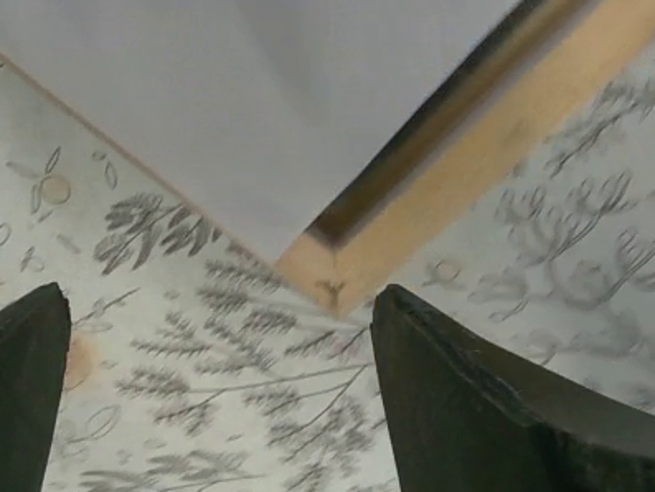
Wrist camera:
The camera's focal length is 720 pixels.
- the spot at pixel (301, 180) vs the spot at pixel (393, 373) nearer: The spot at pixel (393, 373)
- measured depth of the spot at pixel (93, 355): 23.4 centimeters
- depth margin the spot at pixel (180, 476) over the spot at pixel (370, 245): 6.9 centimeters
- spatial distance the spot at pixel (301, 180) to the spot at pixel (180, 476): 13.4 centimeters
